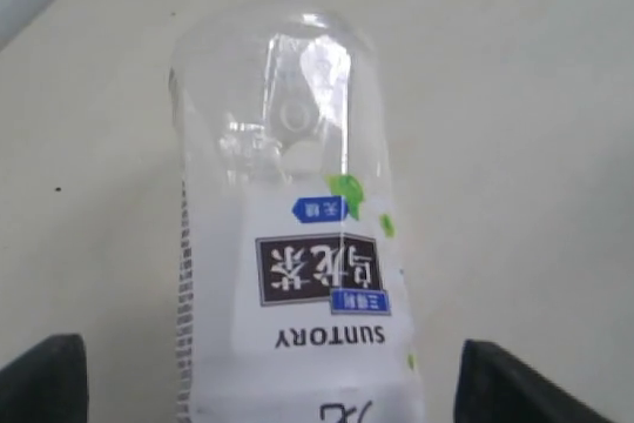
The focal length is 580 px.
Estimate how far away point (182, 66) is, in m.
0.16
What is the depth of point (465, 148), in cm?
20.5
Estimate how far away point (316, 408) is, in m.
0.13
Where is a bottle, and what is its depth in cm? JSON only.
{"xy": [302, 401], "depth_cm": 12.7}
